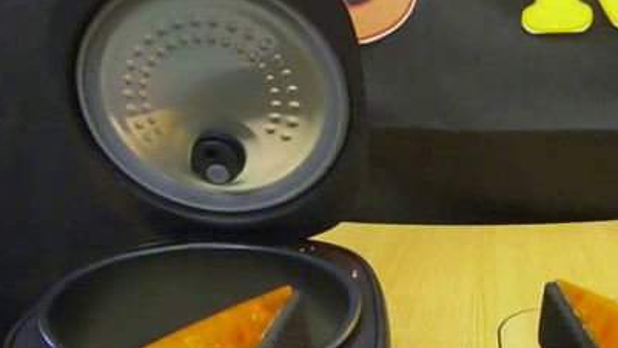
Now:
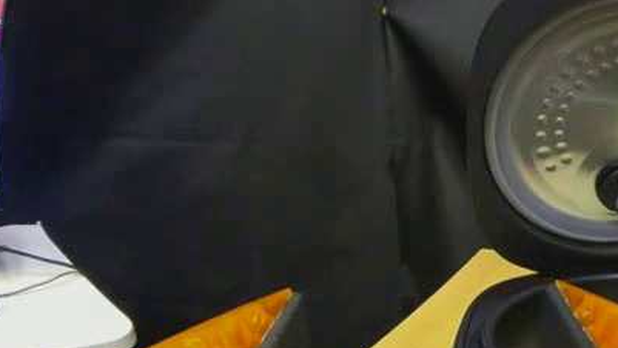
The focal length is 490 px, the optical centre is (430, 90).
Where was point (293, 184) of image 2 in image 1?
[69, 158]
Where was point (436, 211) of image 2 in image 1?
hidden
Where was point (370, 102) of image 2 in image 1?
hidden
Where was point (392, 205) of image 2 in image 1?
hidden
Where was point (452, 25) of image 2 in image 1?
out of view
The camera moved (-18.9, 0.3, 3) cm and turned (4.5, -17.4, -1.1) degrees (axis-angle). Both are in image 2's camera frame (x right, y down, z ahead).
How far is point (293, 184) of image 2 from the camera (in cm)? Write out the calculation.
In image 1: (69, 158)
Lens distortion: too large to triangulate
Estimated depth: about 89.5 cm
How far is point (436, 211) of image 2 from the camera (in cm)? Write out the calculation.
In image 1: hidden, so can't triangulate
Estimated depth: about 99.3 cm
